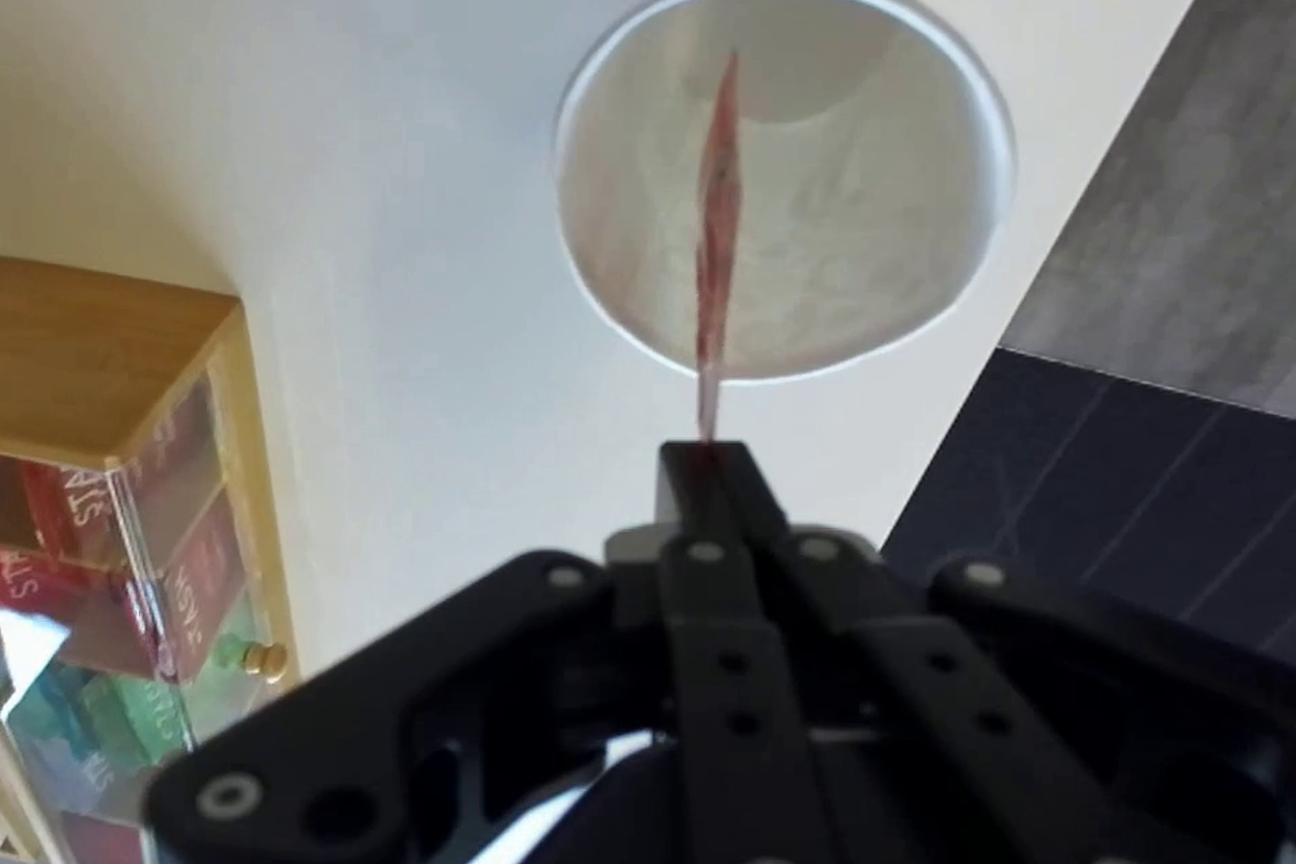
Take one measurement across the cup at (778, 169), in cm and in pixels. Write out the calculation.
Actual size ~ 9.2 cm
Opposite edges: (619, 329), (933, 15)
Size in pixels = sqrt((933 - 619)**2 + (329 - 15)**2) = 444 px
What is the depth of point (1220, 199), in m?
1.105
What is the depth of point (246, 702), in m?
0.449
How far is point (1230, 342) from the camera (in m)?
1.200
